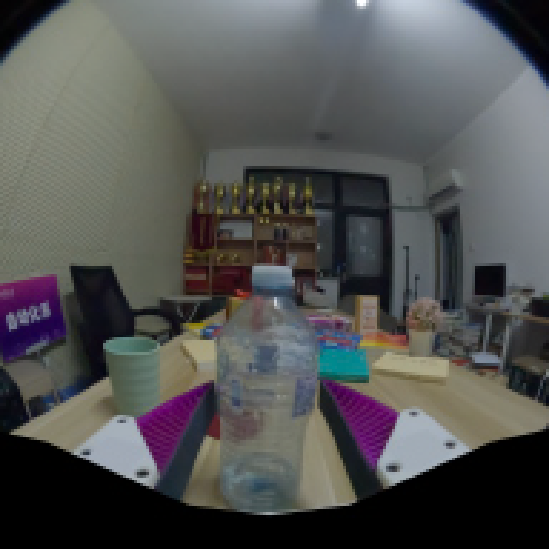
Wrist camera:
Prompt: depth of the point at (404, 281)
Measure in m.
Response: 3.739 metres, roughly.

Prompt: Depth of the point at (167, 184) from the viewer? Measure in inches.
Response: Roughly 104.8 inches from the viewpoint.

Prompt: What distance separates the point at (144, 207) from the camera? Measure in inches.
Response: Estimated at 88.7 inches.

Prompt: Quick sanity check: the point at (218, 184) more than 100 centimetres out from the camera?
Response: yes

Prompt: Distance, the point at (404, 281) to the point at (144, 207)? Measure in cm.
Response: Just about 386.6 centimetres.

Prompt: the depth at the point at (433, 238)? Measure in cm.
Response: The point at (433, 238) sits about 370.9 centimetres away.

